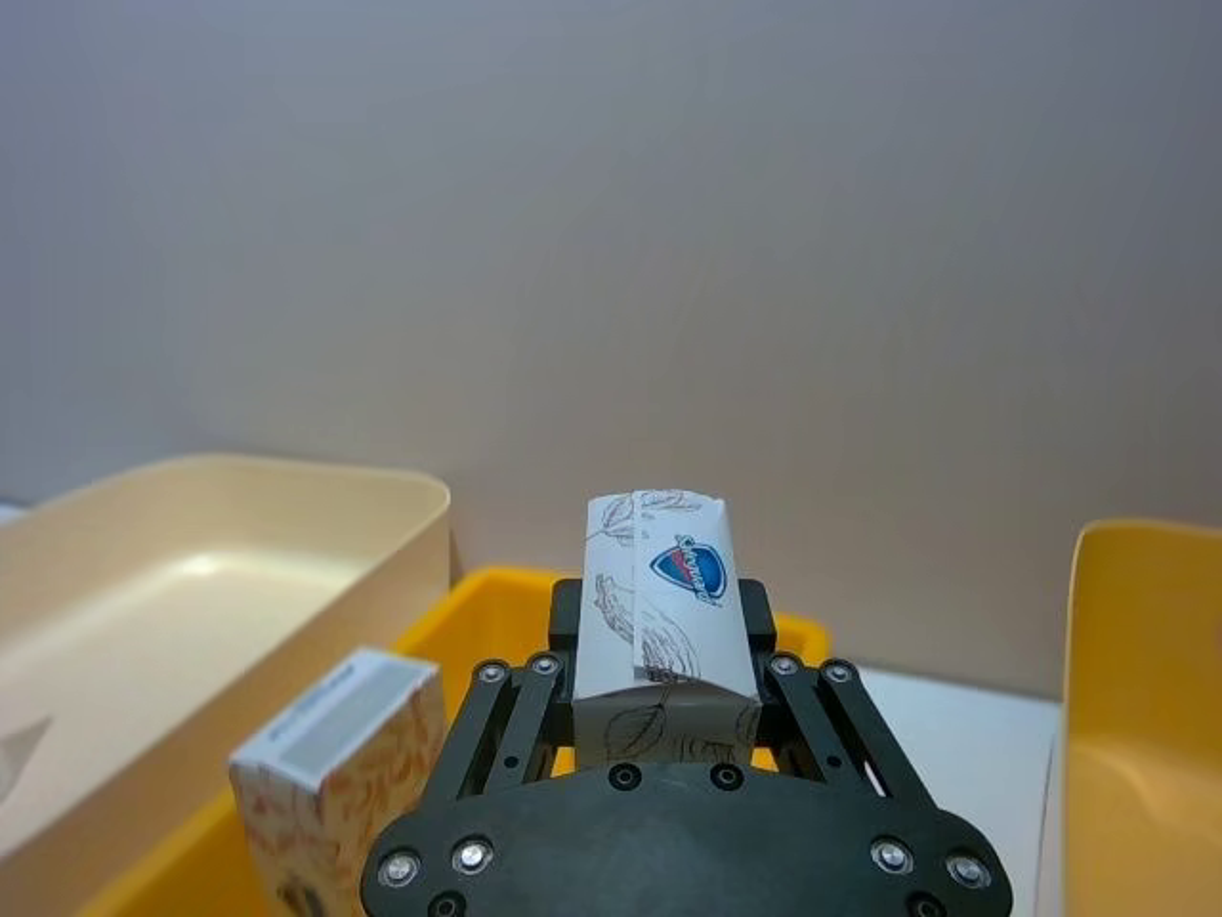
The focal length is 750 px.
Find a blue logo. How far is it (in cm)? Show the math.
Location: (690, 564)
Edges: (665, 550), (725, 584)
Apparent span = sqrt((725 - 665)^2 + (584 - 550)^2) = 69 px
Actual span: about 1.4 cm
Distance = focal length * actual span / apparent span = 750 * 1.4 / 69 = 15.2 cm
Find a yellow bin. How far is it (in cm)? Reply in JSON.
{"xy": [197, 874], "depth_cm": 22.7}
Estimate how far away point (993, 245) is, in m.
0.337
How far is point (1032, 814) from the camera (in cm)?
32.1
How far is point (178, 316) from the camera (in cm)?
52.8
